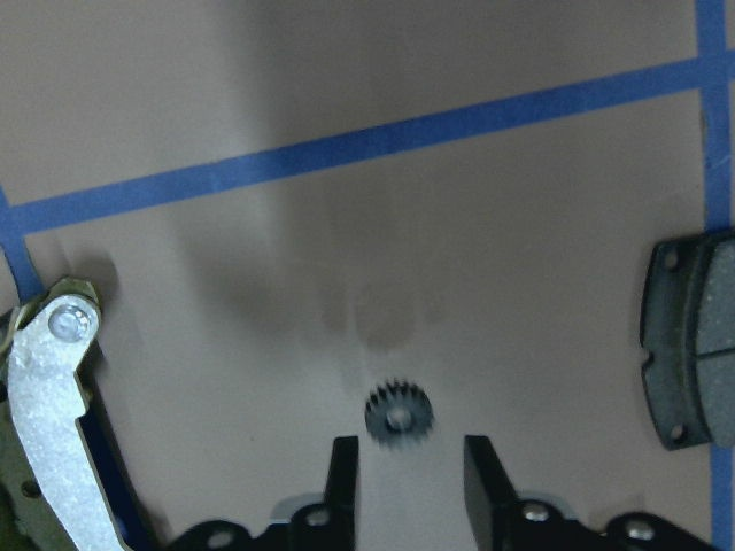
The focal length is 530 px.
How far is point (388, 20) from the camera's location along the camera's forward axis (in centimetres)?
16.4

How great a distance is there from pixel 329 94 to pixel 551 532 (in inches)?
5.31

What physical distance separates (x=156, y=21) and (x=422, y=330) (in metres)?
0.13

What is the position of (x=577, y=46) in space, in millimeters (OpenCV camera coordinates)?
(66, -74, 171)

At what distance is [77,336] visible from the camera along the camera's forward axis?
166 millimetres

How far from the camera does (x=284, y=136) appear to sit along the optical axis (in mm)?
171

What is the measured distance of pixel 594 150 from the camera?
0.18 meters

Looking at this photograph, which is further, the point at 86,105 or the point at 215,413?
the point at 215,413

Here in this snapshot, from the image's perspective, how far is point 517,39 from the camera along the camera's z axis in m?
0.17

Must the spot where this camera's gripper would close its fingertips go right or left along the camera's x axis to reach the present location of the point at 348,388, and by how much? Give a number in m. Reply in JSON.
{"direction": "left", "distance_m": 0.021}

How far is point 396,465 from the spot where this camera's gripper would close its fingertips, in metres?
0.05

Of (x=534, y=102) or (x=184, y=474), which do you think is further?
(x=184, y=474)

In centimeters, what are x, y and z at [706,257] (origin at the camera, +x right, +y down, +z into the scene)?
(11.9, -0.7, 18.7)

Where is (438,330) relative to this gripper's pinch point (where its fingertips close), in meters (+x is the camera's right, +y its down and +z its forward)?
(0.012, -0.038, 0.035)

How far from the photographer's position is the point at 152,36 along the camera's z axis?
0.524 feet

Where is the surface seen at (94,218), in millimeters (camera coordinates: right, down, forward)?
(-90, -19, 174)

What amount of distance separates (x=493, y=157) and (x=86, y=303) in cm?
13.8

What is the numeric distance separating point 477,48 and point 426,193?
48 mm

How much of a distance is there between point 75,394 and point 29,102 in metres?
0.09

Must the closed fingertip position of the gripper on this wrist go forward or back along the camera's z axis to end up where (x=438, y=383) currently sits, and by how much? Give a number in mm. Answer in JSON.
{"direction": "forward", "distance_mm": 41}

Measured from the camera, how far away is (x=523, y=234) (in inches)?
7.37

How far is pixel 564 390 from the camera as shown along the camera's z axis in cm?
20.7

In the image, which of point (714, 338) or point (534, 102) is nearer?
point (534, 102)

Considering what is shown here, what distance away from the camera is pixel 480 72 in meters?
0.17

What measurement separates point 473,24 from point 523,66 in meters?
0.02
